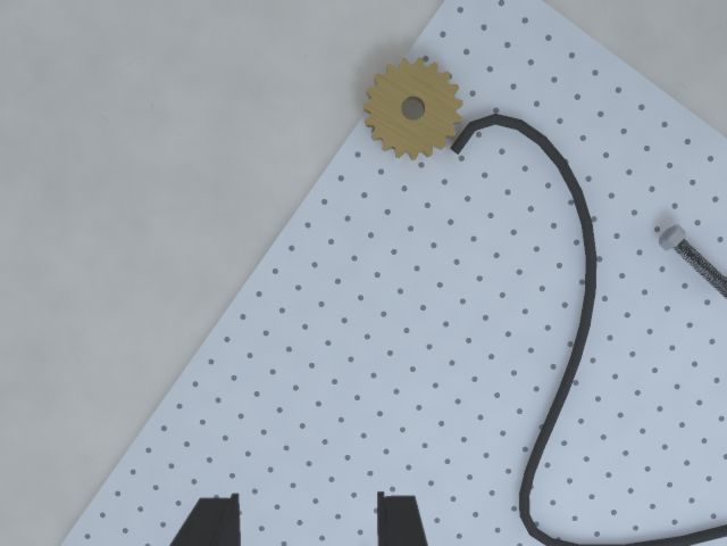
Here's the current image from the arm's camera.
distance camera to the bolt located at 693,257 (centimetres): 36.5
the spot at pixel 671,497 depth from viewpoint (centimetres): 38.6
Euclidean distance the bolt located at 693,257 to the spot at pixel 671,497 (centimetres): 13.3
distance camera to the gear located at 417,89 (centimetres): 35.7
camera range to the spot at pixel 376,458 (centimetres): 38.6
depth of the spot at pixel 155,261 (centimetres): 37.9
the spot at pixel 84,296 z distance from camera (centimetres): 38.1
